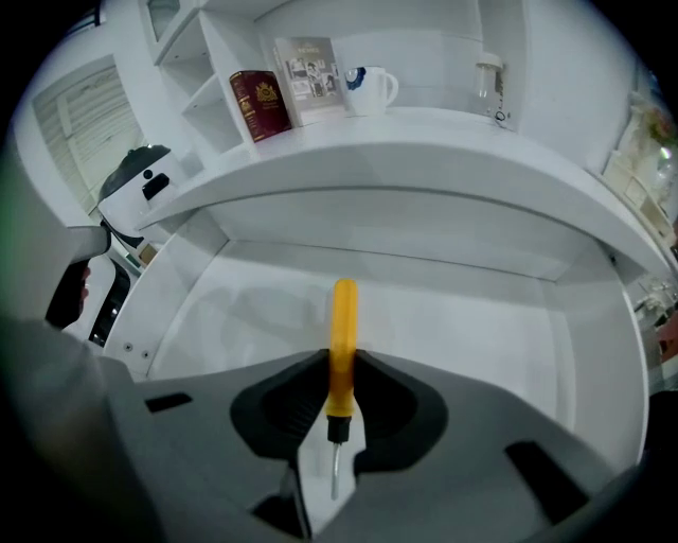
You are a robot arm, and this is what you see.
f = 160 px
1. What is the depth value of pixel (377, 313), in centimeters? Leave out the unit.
14.4
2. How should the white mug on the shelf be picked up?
Gently, by its handle
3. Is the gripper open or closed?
The gripper is closed around an object.
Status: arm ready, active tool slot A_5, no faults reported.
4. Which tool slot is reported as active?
A_5
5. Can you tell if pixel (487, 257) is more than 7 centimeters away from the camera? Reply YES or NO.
YES
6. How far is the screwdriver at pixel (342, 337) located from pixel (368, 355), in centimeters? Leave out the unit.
2.2
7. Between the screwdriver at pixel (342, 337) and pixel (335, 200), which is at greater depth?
pixel (335, 200)
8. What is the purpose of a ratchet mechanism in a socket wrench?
It allows the fastener to be turned in one direction while the handle swings back freely, without removing the socket.
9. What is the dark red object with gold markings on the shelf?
It appears to be a dark red book or booklet with a gold emblem on its cover.
